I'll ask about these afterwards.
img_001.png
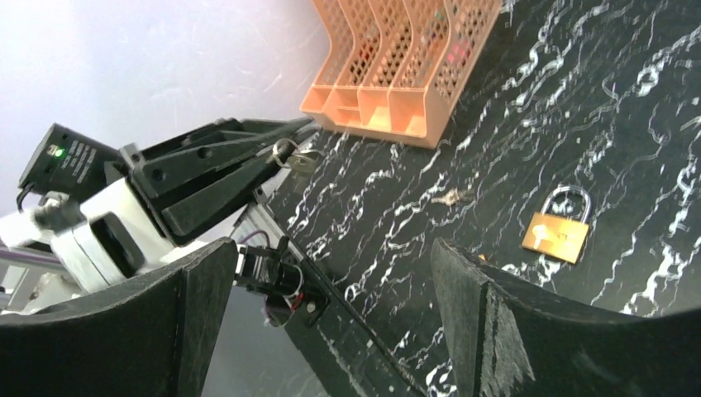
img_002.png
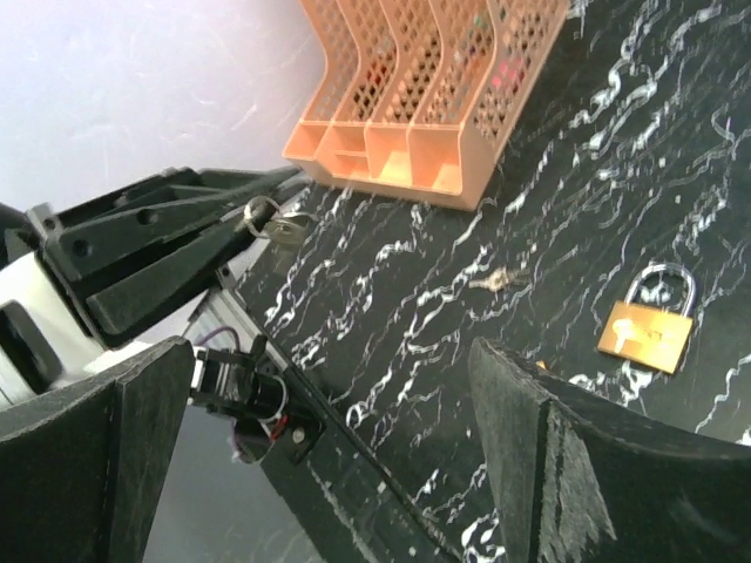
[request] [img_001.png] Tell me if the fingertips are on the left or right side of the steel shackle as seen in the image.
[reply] left
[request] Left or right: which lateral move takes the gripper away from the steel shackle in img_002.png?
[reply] left
